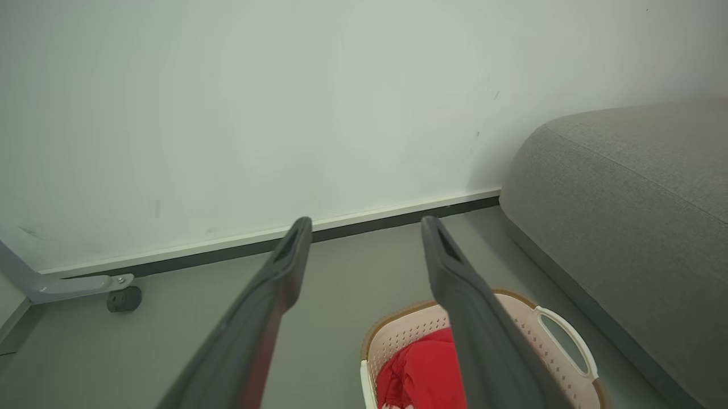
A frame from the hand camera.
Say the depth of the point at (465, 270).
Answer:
Around 0.085 m.
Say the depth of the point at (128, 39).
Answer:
Around 0.401 m.
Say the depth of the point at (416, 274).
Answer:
Around 0.653 m.
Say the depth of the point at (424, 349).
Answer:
Around 0.427 m.
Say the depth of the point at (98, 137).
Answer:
Around 0.462 m.
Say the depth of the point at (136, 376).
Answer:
Around 0.470 m.
